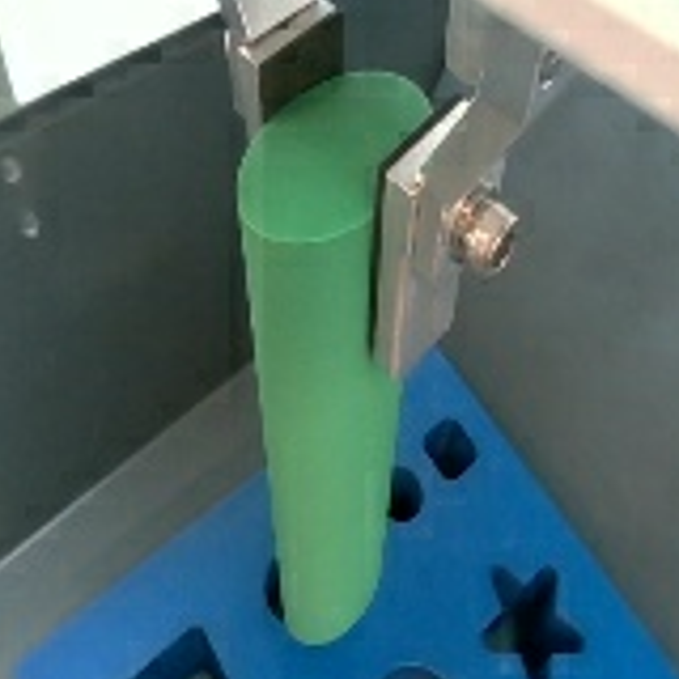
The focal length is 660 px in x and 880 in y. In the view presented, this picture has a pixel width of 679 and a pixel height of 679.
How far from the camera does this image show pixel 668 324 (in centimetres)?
33.9

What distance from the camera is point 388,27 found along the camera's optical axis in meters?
0.366

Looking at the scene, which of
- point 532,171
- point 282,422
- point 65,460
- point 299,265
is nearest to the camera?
point 299,265

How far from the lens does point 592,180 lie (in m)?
0.360

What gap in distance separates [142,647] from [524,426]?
8.80 inches

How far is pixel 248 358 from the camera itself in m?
0.396

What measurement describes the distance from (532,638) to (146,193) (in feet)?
0.795

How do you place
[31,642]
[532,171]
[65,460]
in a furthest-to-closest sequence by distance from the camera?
[532,171] > [65,460] > [31,642]

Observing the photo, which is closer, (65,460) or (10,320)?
(10,320)

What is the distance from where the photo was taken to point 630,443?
1.136 ft

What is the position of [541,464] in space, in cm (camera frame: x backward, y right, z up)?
(-36.9, 11.2, -5.3)

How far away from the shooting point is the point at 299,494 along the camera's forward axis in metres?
0.181

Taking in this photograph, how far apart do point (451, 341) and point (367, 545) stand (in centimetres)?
20.5

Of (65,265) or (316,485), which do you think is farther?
(65,265)

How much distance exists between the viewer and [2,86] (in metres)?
0.308

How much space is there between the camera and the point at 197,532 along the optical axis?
0.291 meters

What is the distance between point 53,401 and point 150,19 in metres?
0.275

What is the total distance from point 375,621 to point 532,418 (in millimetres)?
142

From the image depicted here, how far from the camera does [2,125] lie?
26.1 cm

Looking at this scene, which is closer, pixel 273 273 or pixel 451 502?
pixel 273 273

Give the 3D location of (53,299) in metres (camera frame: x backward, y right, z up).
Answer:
(-0.296, -0.129, 0.013)

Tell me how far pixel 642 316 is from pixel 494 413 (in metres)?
0.087

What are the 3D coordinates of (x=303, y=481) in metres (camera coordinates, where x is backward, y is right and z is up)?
(-0.176, -0.010, -0.029)
